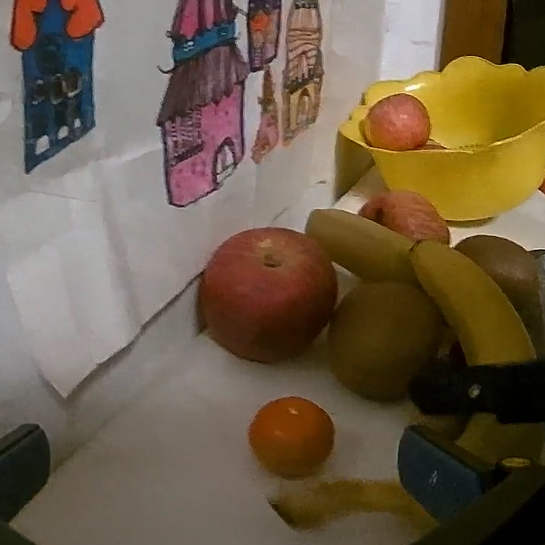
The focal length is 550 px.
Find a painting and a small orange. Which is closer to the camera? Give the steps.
Painting: at (57, 18), depth ≈ 14.9 cm
Small orange: at (290, 432), depth ≈ 20.2 cm
Depths: 14.9 < 20.2
Answer: painting
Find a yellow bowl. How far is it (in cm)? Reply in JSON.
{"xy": [490, 114], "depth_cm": 50.1}
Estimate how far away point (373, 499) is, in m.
0.193
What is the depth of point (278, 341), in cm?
25.6
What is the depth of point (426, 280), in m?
0.260
